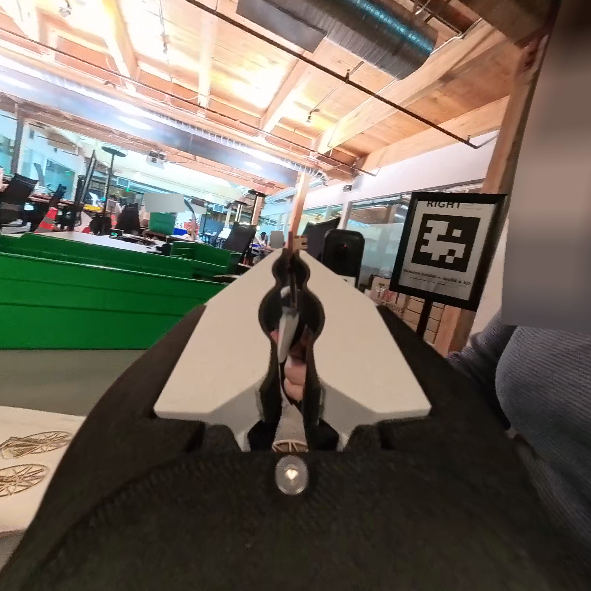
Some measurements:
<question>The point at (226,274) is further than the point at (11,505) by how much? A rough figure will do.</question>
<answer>0.9 metres.</answer>
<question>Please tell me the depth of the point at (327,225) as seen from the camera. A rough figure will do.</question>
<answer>1.2 metres.</answer>
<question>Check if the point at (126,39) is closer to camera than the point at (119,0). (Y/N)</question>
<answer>N.</answer>
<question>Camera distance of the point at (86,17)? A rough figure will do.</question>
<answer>3.9 metres.</answer>
